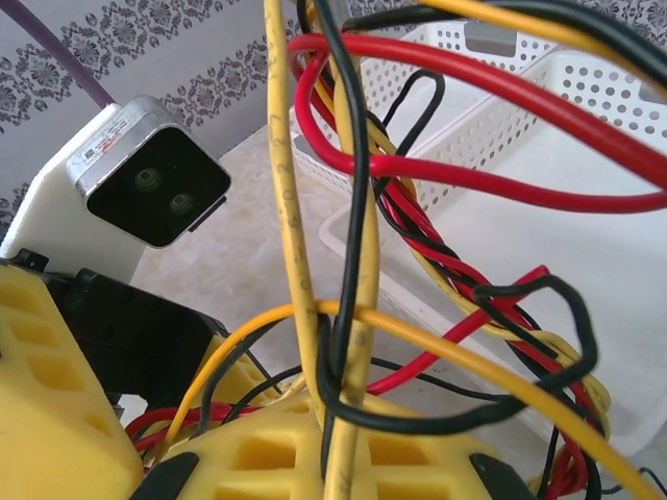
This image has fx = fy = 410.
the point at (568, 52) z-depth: 16.6 inches.
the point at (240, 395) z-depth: 6.3 inches.
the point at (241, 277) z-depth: 18.1 inches.
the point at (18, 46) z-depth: 19.6 inches.
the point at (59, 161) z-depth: 5.4 inches.
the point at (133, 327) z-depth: 6.3 inches.
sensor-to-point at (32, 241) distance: 5.5 inches.
